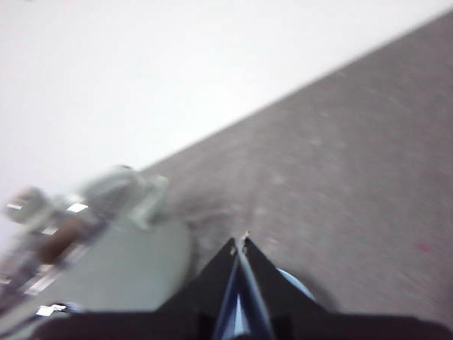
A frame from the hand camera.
From the end effector fingertips to the steamer near <104, 251> it is 24.5 cm.
